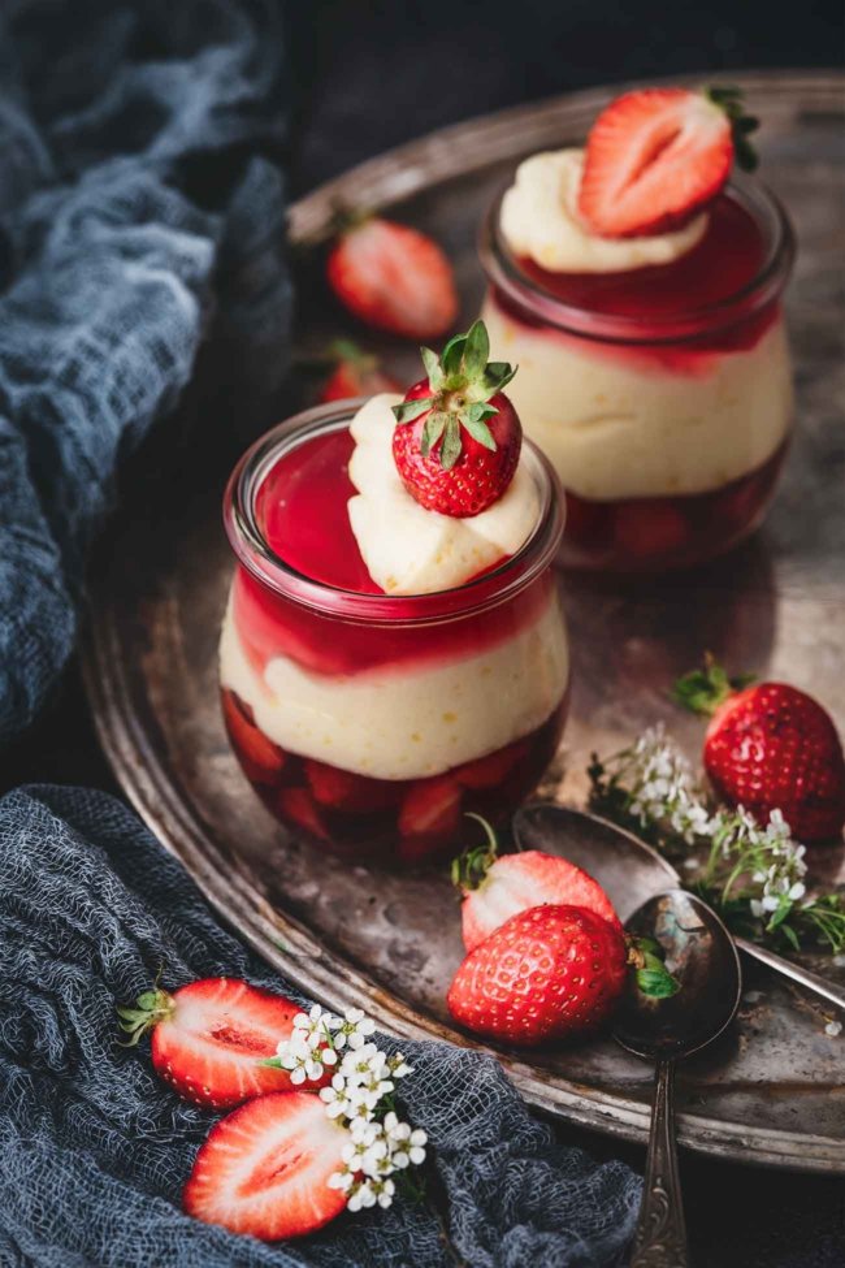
the layered dessert in jar at (395, 615) width estimate: 0.071 m
required jaw opening for the halved strawberry at (213, 1038): 0.027 m
the whole strawberry at (458, 428) est. width: 0.025 m
